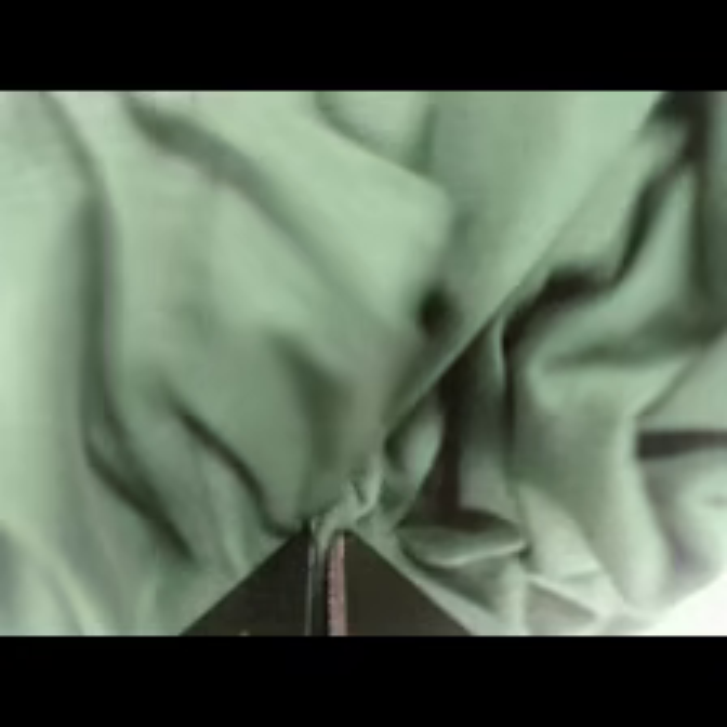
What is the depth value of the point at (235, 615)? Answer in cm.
about 13.7 cm
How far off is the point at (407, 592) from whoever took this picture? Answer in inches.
about 5.9 in
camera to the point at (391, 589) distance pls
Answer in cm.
about 15.1 cm
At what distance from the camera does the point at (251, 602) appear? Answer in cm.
about 14.3 cm
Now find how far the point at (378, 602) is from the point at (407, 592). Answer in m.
about 0.008 m
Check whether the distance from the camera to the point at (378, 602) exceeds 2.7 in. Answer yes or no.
yes
